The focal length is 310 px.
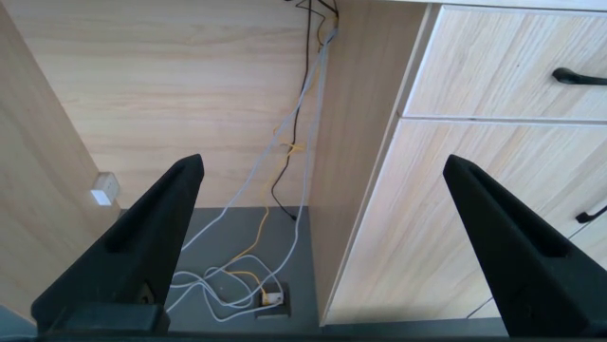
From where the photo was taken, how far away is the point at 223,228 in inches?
45.39

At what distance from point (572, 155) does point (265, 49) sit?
64.6 centimetres

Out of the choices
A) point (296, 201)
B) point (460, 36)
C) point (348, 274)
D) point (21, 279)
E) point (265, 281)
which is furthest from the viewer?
point (296, 201)

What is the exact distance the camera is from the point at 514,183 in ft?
1.578

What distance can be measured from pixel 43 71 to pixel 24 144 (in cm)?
19.6

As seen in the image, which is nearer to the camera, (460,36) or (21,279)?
(460,36)

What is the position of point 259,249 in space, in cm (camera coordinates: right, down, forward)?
(-15.4, 23.9, 110.9)

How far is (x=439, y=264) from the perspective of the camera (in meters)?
0.665

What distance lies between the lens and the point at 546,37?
0.315m

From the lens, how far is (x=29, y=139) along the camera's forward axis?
0.755 m

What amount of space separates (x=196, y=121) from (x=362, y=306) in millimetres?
679

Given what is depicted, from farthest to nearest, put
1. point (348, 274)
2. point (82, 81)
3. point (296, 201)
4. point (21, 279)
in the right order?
1. point (296, 201)
2. point (82, 81)
3. point (21, 279)
4. point (348, 274)

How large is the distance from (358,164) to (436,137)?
14.9cm

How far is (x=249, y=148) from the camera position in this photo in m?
1.014

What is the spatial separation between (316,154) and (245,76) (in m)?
0.324

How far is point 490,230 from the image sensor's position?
3.99 inches

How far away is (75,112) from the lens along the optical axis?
0.885 m

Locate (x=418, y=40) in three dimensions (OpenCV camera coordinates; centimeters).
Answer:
(11.4, -13.9, 31.7)

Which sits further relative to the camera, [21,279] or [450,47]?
[21,279]

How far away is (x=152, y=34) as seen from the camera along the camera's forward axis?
74.8cm

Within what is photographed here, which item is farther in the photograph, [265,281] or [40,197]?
[265,281]

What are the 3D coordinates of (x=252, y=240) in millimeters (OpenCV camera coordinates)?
(-180, 213, 1126)

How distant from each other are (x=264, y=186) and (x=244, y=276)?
0.311 m
